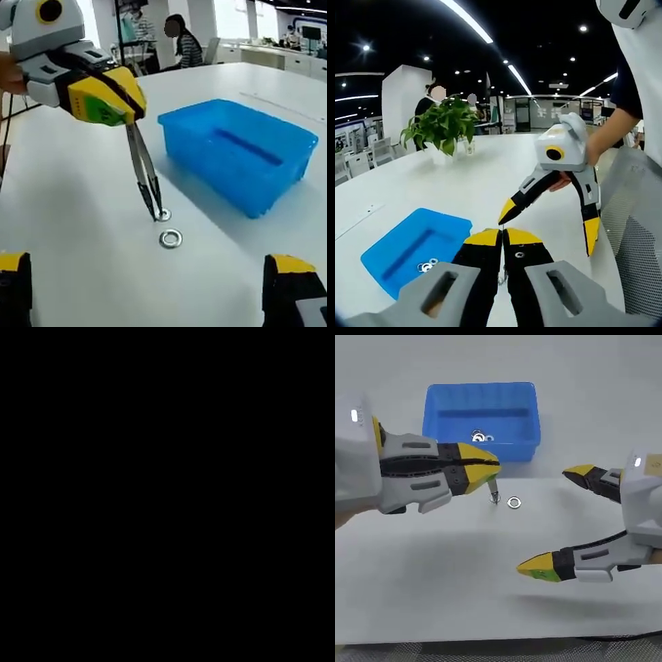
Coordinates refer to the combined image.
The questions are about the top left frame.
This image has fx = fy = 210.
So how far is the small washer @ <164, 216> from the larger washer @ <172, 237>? 27 mm
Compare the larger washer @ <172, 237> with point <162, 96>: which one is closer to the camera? the larger washer @ <172, 237>
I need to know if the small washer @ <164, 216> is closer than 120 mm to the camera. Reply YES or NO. NO
